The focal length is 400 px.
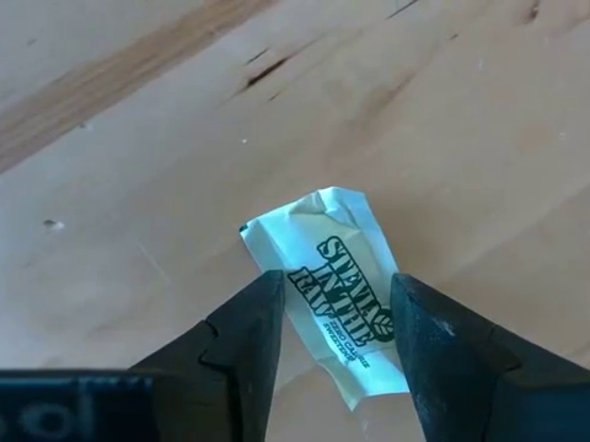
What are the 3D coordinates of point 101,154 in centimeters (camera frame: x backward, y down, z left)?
(-9.1, -1.5, 4.4)

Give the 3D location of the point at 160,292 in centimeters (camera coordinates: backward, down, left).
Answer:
(-10.0, 1.8, 3.4)

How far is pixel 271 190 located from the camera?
0.10m

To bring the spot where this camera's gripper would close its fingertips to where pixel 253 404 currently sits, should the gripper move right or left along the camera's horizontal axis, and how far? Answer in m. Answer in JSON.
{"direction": "left", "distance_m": 0.021}

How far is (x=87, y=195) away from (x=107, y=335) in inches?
1.39

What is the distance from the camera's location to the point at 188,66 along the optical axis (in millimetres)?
90

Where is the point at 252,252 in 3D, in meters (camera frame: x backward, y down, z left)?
(-0.101, 0.008, 0.011)

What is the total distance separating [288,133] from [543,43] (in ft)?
0.23

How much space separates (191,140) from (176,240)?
2.4 cm

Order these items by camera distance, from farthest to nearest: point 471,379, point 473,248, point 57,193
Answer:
point 473,248
point 57,193
point 471,379

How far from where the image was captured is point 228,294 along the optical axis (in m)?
0.10

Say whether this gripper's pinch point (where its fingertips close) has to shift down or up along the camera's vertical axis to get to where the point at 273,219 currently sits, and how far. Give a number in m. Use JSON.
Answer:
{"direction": "up", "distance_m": 0.021}

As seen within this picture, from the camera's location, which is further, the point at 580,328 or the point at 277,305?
the point at 580,328

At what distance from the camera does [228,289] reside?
0.336ft

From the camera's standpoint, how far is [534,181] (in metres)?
0.11

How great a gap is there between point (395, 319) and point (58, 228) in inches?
3.43

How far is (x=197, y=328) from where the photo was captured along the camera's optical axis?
0.07 metres

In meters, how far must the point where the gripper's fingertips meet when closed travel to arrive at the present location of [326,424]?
0.04

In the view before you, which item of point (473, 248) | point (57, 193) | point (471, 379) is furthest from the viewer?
point (473, 248)

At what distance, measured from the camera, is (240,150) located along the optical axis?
96 mm

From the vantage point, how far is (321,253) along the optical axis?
9.9 cm

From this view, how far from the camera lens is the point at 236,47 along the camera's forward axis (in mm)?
91

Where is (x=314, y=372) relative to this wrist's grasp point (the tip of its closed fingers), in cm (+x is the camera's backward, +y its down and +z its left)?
(0.0, 2.2, 0.8)

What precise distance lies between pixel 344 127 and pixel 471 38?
0.129ft

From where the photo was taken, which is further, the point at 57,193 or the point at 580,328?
the point at 580,328

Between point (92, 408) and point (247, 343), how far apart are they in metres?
0.04
